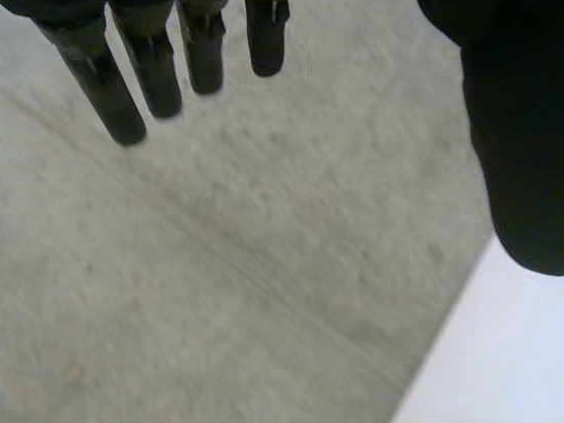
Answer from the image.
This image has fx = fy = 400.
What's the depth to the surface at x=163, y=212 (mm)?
606 millimetres
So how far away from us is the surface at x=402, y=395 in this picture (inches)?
23.4 inches
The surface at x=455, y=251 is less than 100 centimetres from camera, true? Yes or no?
Yes
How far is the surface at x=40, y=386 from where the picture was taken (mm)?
514 millimetres
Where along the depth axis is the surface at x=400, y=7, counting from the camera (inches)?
31.3 inches
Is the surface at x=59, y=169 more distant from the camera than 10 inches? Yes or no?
Yes
